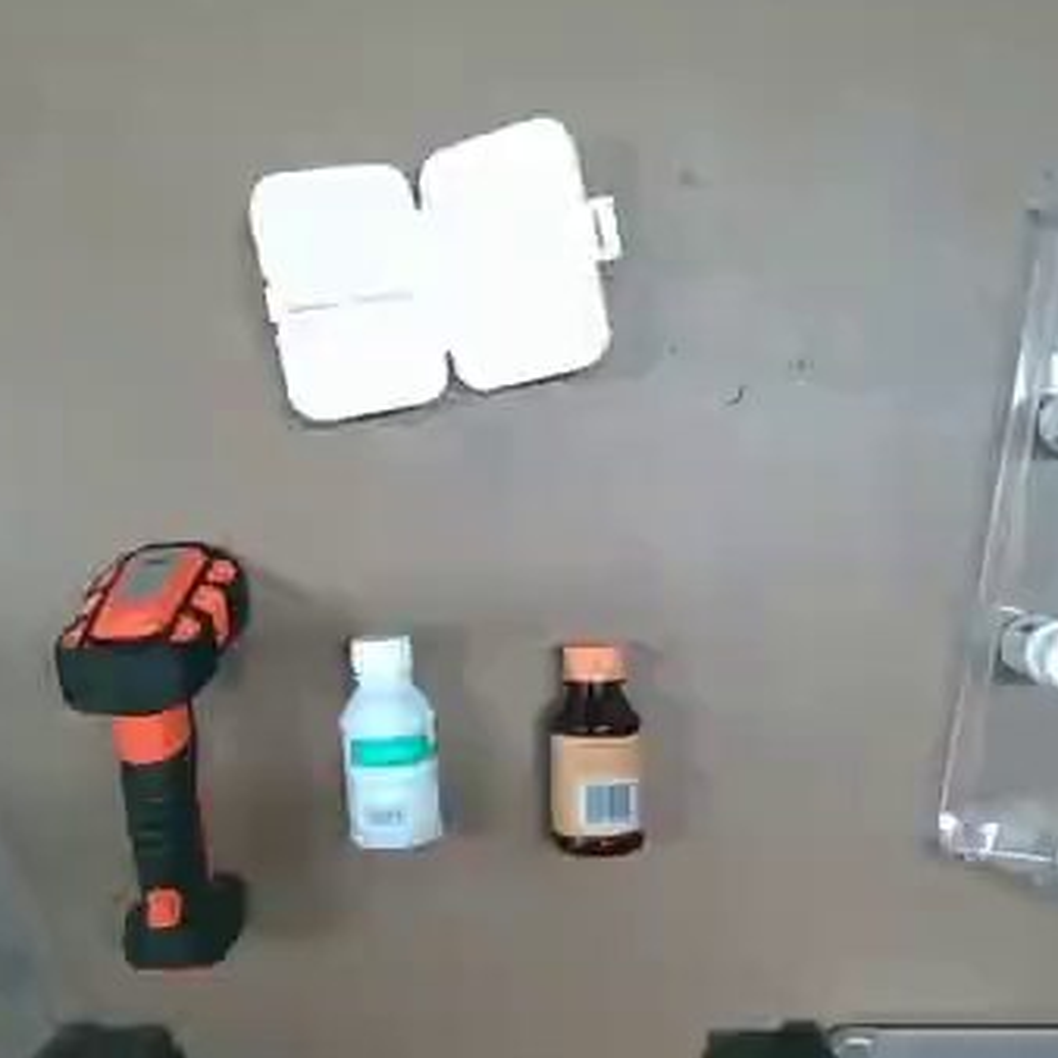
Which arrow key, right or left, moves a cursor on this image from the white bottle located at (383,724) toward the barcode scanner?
left
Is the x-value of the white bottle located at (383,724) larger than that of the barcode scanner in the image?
yes
